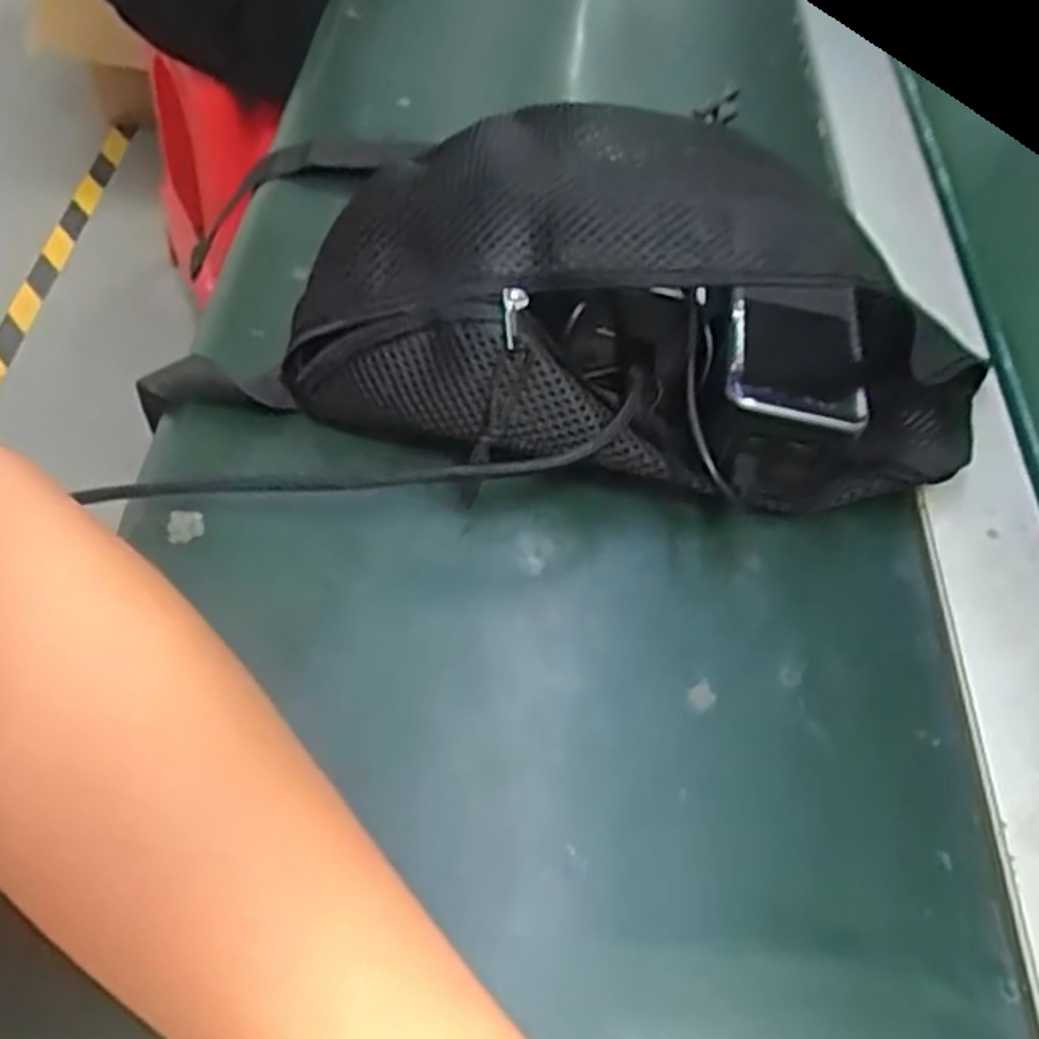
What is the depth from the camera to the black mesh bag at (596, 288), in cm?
37.0
